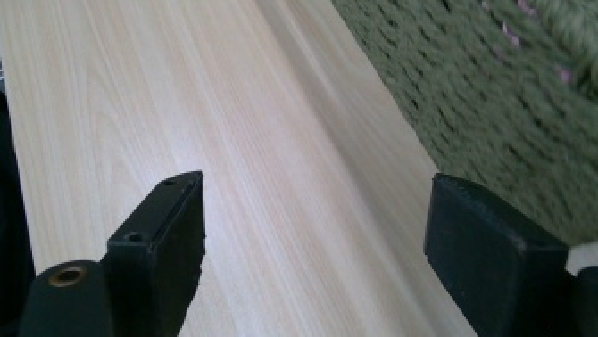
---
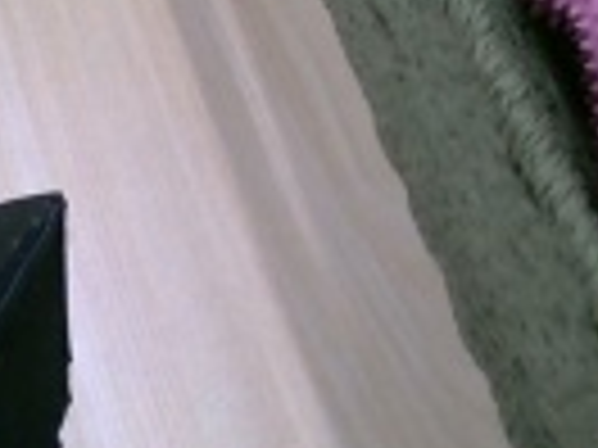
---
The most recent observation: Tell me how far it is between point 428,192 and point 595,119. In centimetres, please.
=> The distance is about 4.9 cm.
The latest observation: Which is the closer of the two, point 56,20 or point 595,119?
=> Point 595,119, I think.
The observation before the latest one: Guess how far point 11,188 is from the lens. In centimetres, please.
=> Estimated at 33.4 cm.
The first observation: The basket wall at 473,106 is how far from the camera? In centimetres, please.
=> 15.2 cm from the camera.
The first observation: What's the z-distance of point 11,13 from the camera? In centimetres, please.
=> 30.9 cm.
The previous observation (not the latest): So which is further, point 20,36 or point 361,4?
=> Point 20,36 is more distant.
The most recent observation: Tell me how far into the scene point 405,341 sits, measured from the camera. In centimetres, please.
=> Estimated at 25.5 cm.
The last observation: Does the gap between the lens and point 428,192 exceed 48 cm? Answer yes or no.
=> no
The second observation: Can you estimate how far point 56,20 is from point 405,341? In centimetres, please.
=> I'd say 14.3 cm.
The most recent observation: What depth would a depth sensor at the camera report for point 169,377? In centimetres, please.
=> 26.0 cm, roughly.
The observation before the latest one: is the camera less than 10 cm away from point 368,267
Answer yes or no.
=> no
